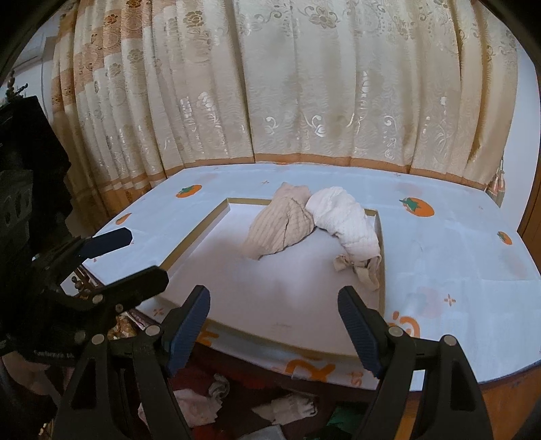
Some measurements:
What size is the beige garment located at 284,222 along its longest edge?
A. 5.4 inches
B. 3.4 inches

A. 5.4 inches

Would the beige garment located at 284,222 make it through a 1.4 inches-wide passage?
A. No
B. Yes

A. No

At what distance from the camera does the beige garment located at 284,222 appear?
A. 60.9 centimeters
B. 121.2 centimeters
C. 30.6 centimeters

C. 30.6 centimeters

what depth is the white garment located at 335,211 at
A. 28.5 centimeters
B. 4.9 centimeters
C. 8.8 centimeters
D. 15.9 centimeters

A. 28.5 centimeters

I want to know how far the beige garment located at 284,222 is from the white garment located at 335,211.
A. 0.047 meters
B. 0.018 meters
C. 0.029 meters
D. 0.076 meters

D. 0.076 meters

